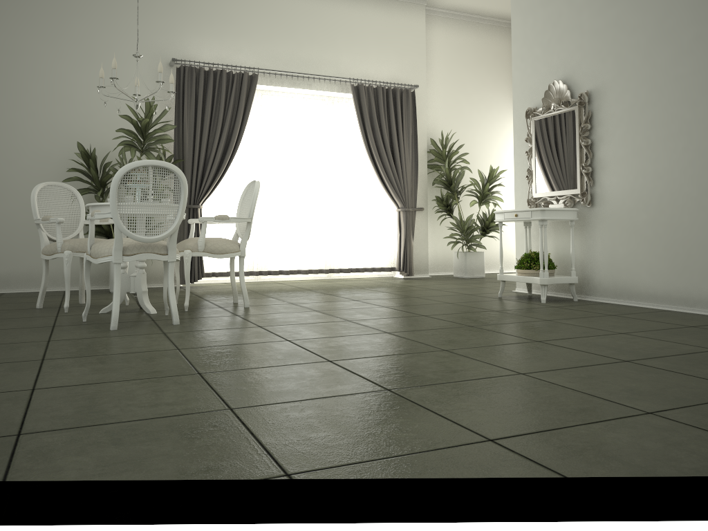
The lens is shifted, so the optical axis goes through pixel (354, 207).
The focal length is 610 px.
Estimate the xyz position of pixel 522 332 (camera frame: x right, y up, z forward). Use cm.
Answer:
(99, -73, 359)

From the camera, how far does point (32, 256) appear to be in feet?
21.7

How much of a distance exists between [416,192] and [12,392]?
653 cm

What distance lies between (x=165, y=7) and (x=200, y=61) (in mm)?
743

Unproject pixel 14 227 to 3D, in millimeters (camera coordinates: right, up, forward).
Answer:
(-3641, -208, 6554)

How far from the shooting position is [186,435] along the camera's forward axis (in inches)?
68.6

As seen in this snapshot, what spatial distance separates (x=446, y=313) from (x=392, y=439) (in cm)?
284

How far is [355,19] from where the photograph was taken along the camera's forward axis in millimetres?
8322

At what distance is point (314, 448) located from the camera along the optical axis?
163 centimetres

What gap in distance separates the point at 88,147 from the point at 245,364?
504 centimetres

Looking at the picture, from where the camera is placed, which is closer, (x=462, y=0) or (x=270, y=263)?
(x=270, y=263)

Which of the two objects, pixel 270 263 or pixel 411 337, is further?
pixel 270 263

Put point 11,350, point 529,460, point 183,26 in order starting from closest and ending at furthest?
1. point 529,460
2. point 11,350
3. point 183,26

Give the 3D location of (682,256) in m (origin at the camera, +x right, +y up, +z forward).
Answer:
(2.44, -0.36, 4.52)

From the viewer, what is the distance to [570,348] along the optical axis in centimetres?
307

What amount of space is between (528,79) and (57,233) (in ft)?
14.9

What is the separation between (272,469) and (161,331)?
243 cm

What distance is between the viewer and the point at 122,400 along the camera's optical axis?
213 centimetres

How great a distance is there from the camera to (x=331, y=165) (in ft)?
26.4

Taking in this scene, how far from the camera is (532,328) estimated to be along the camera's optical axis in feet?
12.2

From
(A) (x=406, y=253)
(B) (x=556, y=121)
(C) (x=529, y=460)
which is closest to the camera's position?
(C) (x=529, y=460)

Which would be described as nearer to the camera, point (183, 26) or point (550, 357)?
point (550, 357)

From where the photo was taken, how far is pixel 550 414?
1929mm
